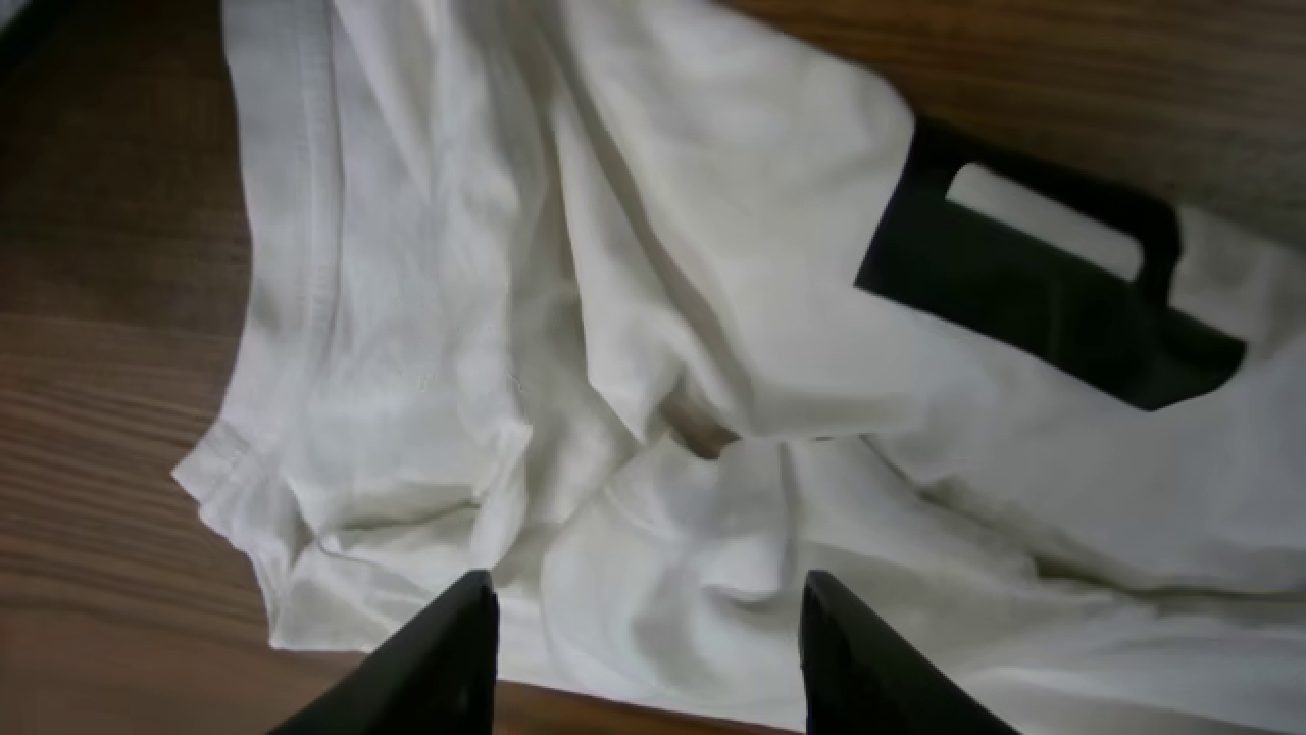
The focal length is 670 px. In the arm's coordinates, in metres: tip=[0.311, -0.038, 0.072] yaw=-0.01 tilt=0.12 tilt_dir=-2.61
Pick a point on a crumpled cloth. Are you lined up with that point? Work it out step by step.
Crumpled cloth: pixel (613, 368)
Where the gripper would land: (686, 343)
Error right in the image ≈ -0.019 m
Error up in the image ≈ -0.008 m
Image right, in the arm's axes = (cos(yaw), sin(yaw)) = (cos(-0.01), sin(-0.01)) = (1.000, -0.010)
Image up, in the arm's axes = (-sin(yaw), cos(yaw)) = (0.010, 1.000)
Move = error right × image right + error up × image up = -0.019 × (1.000, -0.010) + (-0.008) × (0.010, 1.000) = (-0.019, -0.008) m
Goal = tip + move = (0.311, -0.038) + (-0.019, -0.008) = (0.292, -0.046) m
Distance to move = √((-0.019)² + (-0.008)²) = 0.021 m
Lined up (within 0.02 m)? 0.021 ≥ 0.02, so no
